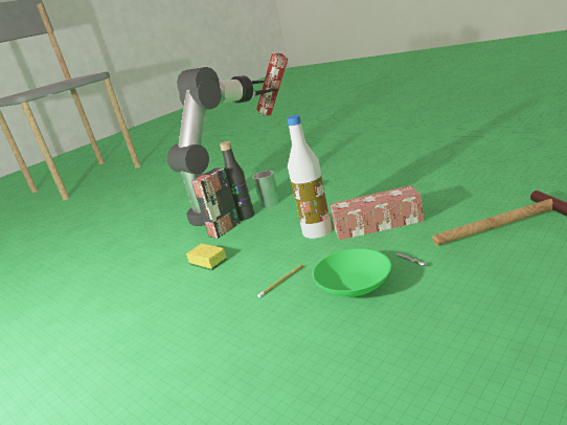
How far from the camera would you say the box at [377, 213] is? Answer in a sentence.
From the viewpoint of this photo, the box at [377, 213] is 3.6 feet away.

Can you tell how far the mug at [266, 188] is from the camera? Answer in a sentence.
The estimated depth of the mug at [266, 188] from the camera is 4.5 feet.

Is it the case that the point at [413, 220] is closer to the camera than the point at [376, 115]?
Yes

What distance is the bowl at [352, 271] from the camera at? Answer in a sentence.
Relative to the camera, the bowl at [352, 271] sits at a depth of 3.2 feet.

Seen from the camera, which is farther off, the point at [213, 158] or the point at [228, 170]? Answer in a sentence.
Checking the point at [213, 158] against the point at [228, 170], the farther from the camera turns out to be the point at [213, 158].

Compute the depth of the point at [365, 137] in camera coordinates. Answer in a sentence.
By my estimate, the point at [365, 137] is 6.0 feet from the camera.

